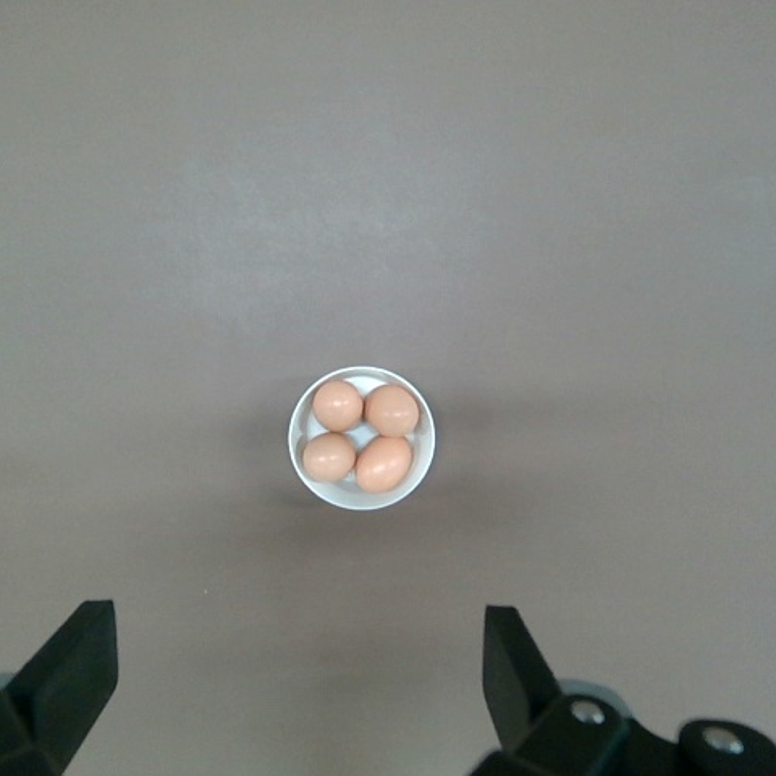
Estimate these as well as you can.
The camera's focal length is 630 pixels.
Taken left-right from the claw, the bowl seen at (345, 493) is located 1.3cm right.
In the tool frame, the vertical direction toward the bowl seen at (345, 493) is down.
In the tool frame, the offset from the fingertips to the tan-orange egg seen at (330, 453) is 0.1cm right, 3.1cm down and 34.5cm forward.
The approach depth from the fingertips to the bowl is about 35.9cm.
